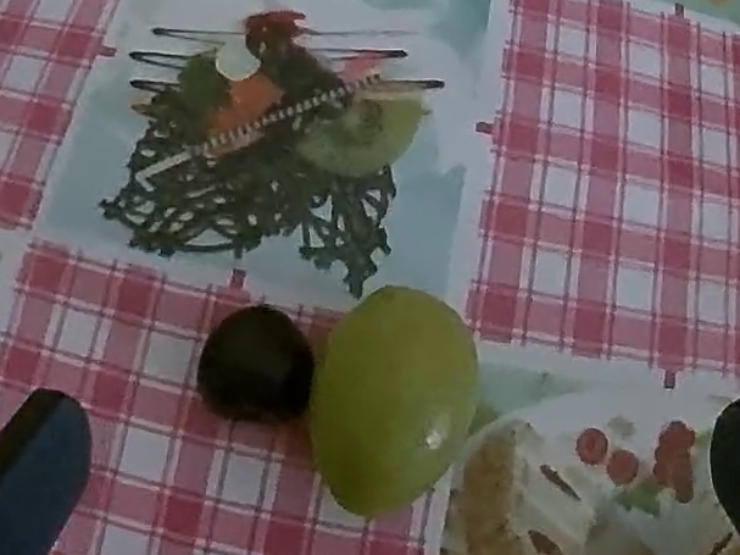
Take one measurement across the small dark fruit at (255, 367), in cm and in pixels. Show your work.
Physical size ≈ 2.9 cm
Endpoints: (248, 422), (264, 306)
Size in the image = √((264 − 248)² + (422 − 306)²) = 117 px
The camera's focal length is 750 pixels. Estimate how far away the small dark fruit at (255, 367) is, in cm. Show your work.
Depth = focal length × physical size ÷ size in the image = 750 × 2.9 ÷ 117 = 18.6 cm
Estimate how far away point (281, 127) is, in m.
0.218
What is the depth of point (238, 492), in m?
0.176
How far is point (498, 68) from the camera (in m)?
0.233
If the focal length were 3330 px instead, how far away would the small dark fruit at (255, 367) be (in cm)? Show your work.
Depth = focal length × physical size ÷ size in the image = 3330 × 2.9 ÷ 117 = 82.5 cm
